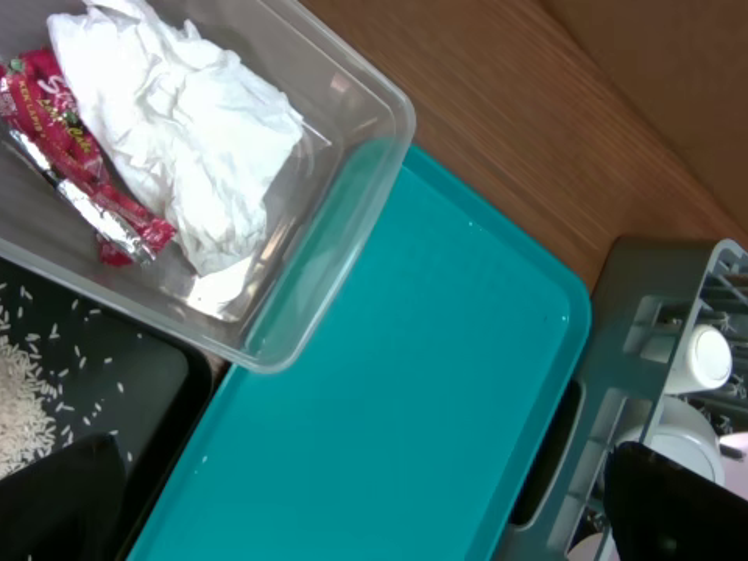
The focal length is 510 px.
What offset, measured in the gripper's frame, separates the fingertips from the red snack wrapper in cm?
19 centimeters left; 5 centimeters up; 22 centimeters forward
